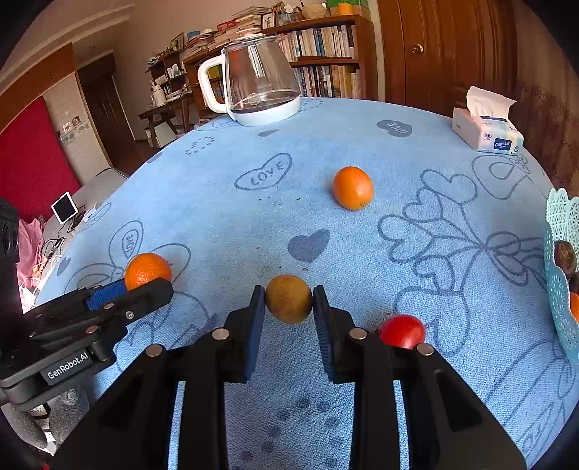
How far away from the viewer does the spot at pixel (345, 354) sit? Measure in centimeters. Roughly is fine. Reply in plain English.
Looks like 7 cm.
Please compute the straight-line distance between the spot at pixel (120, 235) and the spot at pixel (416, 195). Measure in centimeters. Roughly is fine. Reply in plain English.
It comes to 35 cm.
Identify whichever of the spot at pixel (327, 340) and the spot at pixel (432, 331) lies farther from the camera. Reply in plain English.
My answer is the spot at pixel (432, 331).
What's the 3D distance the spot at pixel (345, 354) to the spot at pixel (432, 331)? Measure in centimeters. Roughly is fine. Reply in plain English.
approx 8 cm
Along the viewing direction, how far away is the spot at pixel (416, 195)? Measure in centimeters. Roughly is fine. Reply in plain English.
The camera is 19 cm from the spot at pixel (416, 195).
